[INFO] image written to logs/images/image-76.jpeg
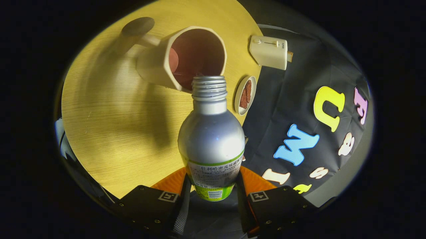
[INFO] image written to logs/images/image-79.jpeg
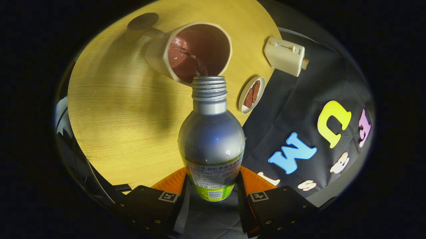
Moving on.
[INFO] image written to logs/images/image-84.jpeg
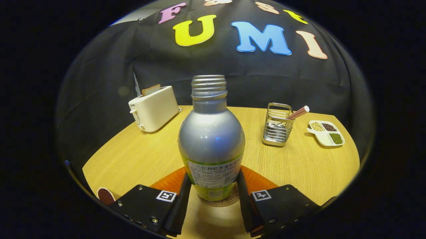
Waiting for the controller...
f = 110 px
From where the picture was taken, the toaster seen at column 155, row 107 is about 15 inches away.
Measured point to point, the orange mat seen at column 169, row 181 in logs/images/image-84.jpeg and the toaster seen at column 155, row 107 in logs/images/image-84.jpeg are 15 inches apart.
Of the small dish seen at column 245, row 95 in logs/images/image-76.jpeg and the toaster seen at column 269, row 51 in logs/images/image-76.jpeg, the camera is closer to the toaster.
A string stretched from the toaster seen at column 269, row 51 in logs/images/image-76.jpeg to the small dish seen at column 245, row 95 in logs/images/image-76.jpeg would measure 10 inches.
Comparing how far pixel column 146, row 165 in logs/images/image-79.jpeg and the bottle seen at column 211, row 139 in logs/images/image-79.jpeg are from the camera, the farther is pixel column 146, row 165 in logs/images/image-79.jpeg.
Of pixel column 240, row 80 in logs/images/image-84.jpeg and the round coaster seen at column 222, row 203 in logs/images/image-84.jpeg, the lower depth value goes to the round coaster seen at column 222, row 203 in logs/images/image-84.jpeg.
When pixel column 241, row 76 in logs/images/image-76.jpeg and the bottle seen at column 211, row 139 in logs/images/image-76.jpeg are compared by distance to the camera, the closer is the bottle seen at column 211, row 139 in logs/images/image-76.jpeg.
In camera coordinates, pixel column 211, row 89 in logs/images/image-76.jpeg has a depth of 3 inches.
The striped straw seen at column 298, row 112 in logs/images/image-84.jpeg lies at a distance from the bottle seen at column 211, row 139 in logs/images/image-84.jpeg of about 7 inches.
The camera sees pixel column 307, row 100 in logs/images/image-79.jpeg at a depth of 19 inches.
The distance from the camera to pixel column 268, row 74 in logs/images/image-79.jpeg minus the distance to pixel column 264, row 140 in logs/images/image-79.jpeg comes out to -8 inches.
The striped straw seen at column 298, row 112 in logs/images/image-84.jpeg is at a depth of 6 inches.
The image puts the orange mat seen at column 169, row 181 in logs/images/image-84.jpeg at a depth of 4 inches.
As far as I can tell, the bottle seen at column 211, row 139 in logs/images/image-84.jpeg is 3 inches from the camera.
